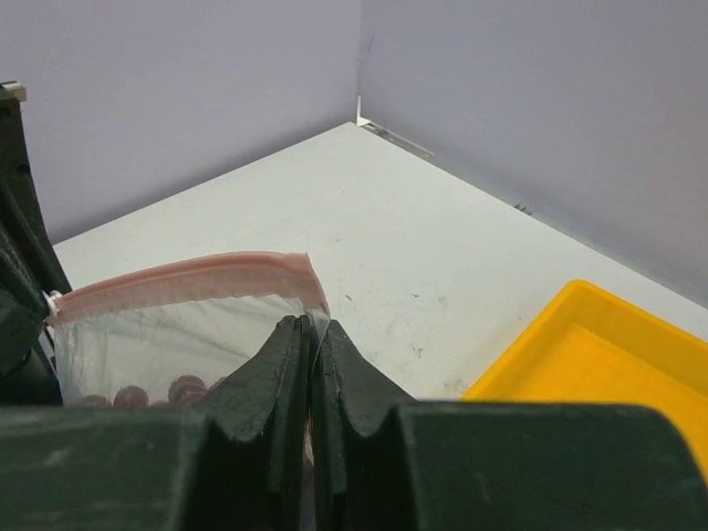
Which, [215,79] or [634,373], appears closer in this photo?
[634,373]

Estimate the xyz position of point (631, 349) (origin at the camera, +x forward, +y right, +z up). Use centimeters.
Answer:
(60.4, 33.4, -10.1)

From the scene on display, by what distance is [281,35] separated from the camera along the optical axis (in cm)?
84.3

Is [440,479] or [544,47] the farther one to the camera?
[544,47]

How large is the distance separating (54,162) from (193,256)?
0.249 m

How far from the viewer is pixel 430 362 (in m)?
0.593

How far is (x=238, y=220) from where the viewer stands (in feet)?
2.589

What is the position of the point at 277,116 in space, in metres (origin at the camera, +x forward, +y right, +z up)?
(0.933, -0.152, 0.292)

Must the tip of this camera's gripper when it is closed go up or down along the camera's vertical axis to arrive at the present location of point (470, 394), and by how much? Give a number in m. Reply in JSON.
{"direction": "down", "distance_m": 0.113}

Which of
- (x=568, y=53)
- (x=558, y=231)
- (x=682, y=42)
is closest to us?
(x=682, y=42)

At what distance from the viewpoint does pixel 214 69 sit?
78.5cm

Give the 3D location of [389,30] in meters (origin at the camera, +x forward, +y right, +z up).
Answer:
(0.906, 0.066, 0.442)

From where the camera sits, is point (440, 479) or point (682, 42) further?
point (682, 42)

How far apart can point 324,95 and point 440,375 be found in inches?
25.68

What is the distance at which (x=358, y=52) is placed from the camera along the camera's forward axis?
991 mm

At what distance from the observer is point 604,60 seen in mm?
654

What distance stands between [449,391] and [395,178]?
0.452 m

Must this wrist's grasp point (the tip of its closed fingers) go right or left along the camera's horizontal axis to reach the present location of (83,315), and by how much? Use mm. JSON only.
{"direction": "left", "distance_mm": 130}

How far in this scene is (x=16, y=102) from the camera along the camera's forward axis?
24.8cm

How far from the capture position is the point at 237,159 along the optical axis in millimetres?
922

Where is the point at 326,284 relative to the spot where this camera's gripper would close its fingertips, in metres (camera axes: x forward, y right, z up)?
(0.538, -0.026, -0.010)

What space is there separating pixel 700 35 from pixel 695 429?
438mm

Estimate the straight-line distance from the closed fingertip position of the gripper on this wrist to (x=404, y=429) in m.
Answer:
0.114

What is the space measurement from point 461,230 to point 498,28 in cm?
31.3

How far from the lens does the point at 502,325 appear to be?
0.641 metres

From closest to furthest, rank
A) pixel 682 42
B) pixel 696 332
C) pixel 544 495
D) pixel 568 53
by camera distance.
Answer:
pixel 544 495 < pixel 682 42 < pixel 696 332 < pixel 568 53

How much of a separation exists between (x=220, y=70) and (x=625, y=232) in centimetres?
69.4
